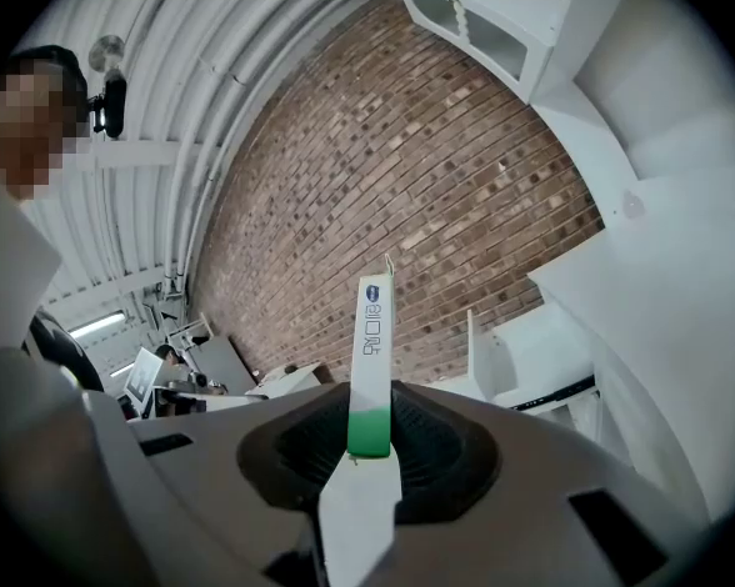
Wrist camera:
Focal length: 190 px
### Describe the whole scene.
A gripper with dark pads holds a slim white and green box-like item upright in front of a brick wall. White furniture stands on the right, and a person with a blurred face is at the upper left under a white ceiling with pipes. More equipment and a screen are visible in the background at the lower left.

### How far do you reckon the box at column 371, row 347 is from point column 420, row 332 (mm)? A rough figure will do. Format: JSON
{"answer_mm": 898}

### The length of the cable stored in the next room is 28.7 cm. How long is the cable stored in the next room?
28.7 cm

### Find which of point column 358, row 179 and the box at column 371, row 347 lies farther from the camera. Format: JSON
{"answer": "point column 358, row 179"}

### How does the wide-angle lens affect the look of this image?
The view is strongly curved like a fisheye, with dark corners around the edge.

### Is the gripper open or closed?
Closed on an object

